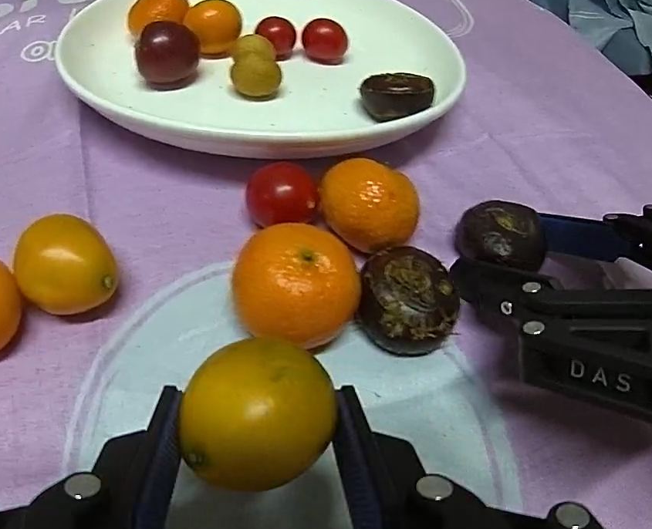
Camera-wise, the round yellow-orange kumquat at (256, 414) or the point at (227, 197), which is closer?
round yellow-orange kumquat at (256, 414)
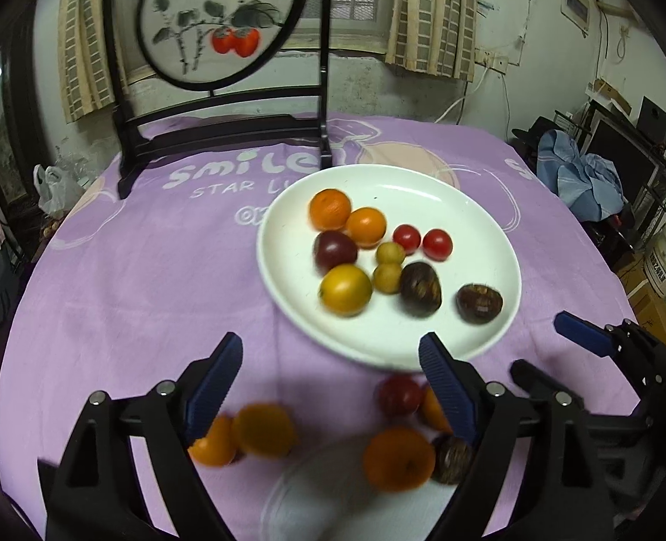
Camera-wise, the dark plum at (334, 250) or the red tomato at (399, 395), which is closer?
red tomato
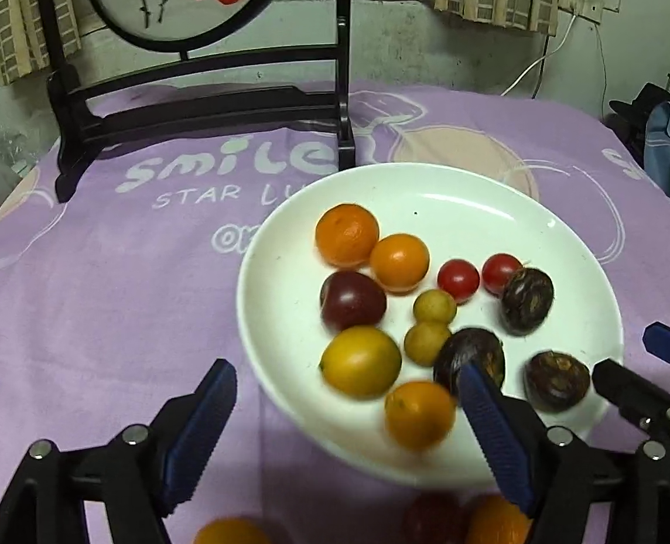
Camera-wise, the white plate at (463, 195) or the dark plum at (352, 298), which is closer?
dark plum
